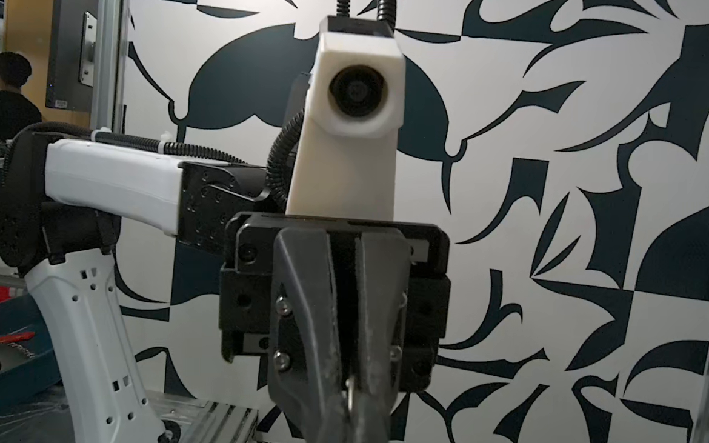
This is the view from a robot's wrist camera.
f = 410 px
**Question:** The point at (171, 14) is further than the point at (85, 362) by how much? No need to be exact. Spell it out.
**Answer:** ten inches

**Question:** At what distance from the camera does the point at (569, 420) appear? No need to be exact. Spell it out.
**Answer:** twenty-eight inches

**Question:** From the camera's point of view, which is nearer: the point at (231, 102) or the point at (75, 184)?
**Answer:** the point at (75, 184)

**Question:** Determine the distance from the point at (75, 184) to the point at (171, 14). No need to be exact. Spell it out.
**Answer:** sixteen inches

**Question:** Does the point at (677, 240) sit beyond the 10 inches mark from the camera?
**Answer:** yes

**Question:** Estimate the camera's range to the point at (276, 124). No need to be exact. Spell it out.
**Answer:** twenty-six inches

